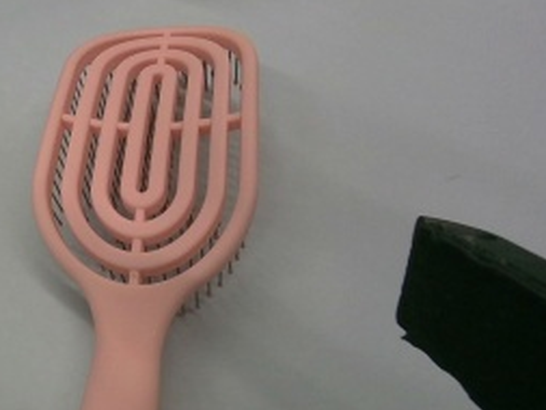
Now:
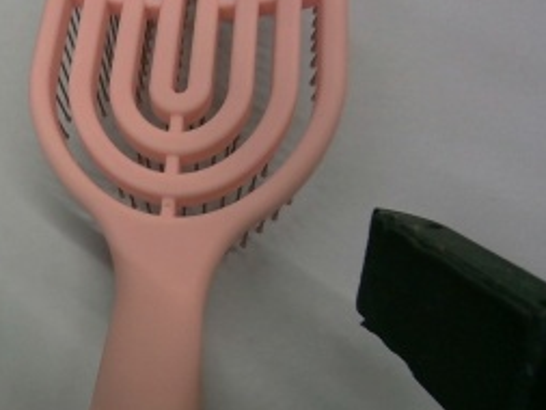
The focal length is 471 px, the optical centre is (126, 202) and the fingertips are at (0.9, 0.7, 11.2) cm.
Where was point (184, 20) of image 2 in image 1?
[146, 141]
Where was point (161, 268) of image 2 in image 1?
[127, 323]
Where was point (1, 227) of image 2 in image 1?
[7, 295]
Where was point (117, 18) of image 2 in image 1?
[96, 138]
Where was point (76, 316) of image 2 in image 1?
[66, 366]
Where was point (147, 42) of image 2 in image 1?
[119, 155]
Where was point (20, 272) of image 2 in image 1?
[22, 331]
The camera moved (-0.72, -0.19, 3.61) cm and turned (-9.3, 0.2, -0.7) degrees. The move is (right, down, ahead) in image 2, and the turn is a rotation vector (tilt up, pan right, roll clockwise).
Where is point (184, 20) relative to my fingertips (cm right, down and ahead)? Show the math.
Same point in image 1: (146, 141)
Lens distortion: small
Without the rotation = (146, 141) rotated by (9.3, -0.2, 0.7) degrees = (146, 61)
Shift in y = 61 - 20 = 41 px
Pixels from centre = 61 - 202 = -141 px
Depth = (focal length × move down - pixels from centre × move ahead) / shift = (471 × (-0.19) - (-141) × 3.61) / 41 = (-89.49 - (-509.01)) / 41 = 419.52 / 41 = 10.2 cm
Right of the camera = (x - centre x) × depth / focal length = (184 - 126) × 10.2 / 471 = 1.3 cm
Down from the camera = (y - centre y) × depth / focal length = (20 - 202) × 10.2 / 471 = -3.9 cm
From the fingertips = (right, down, depth) - fingertips = (1.3, -3.9, 10.2) - (0.9, 0.7, 11.2) = (0.4, -4.6, -1.0) cm
Between the fingers? no
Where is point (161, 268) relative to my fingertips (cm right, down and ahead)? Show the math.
Same point in image 1: (127, 323)
Lens distortion: small
Without the rotation = (127, 323) rotated by (9.3, -0.2, 0.7) degrees = (124, 244)
Shift in x = 124 - 161 = -37 px
Pixels from centre = 124 - 126 = -2 px
Depth = (focal length × move right - pixels from centre × move ahead) / shift = (471 × (-0.72) - (-2) × 3.61) / (-37) = (-339.12 - (-7.22)) / (-37) = -331.9 / (-37) = 9.0 cm
Right of the camera = (x - centre x) × depth / focal length = (161 - 126) × 9.0 / 471 = 0.7 cm
Down from the camera = (y - centre y) × depth / focal length = (268 - 202) × 9.0 / 471 = 1.3 cm
From the fingertips = (right, down, depth) - fingertips = (0.7, 1.3, 9.0) - (0.9, 0.7, 11.2) = (-0.2, 0.6, -2.2) cm
Between the fingers? yes
